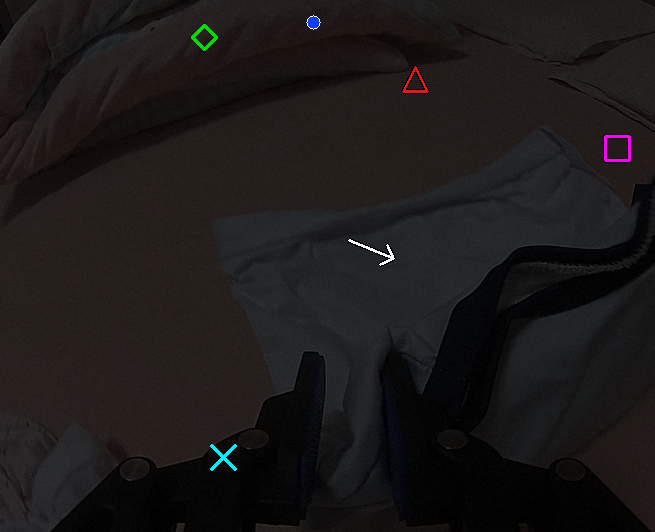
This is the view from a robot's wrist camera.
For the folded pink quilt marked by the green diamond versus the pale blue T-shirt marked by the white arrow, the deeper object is the folded pink quilt.
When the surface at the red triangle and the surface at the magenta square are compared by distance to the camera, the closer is the surface at the magenta square.
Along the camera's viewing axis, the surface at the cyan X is 6.8 cm out.
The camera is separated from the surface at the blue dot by 46.4 cm.
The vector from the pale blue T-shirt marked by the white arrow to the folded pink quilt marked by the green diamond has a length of 40.9 cm.
